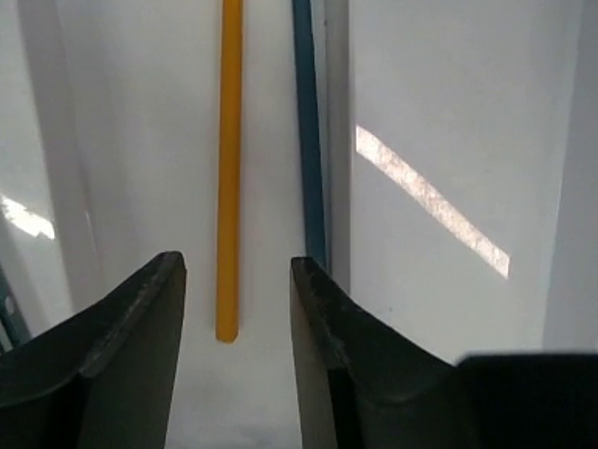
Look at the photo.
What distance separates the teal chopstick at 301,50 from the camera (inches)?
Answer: 6.9 inches
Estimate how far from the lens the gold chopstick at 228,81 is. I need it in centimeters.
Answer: 17.5 centimeters
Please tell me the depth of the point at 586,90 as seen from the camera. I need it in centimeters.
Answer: 19.2 centimeters
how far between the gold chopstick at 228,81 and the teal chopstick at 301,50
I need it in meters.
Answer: 0.023 meters
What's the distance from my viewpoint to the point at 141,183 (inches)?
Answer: 7.3 inches
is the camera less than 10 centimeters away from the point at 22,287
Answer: nope
